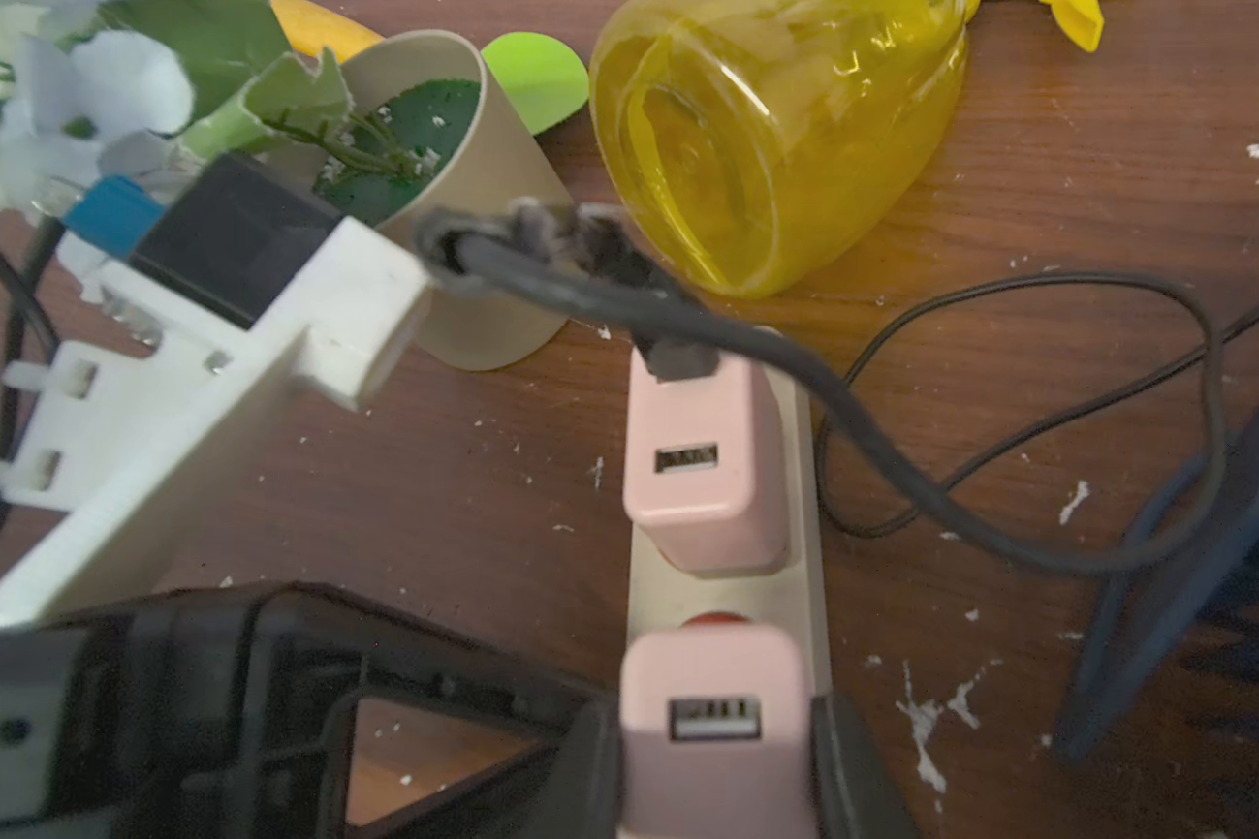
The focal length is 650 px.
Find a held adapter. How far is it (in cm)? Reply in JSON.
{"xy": [709, 688], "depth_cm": 7.5}
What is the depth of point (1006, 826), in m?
0.146
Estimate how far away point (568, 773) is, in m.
0.072
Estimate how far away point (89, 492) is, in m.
0.119
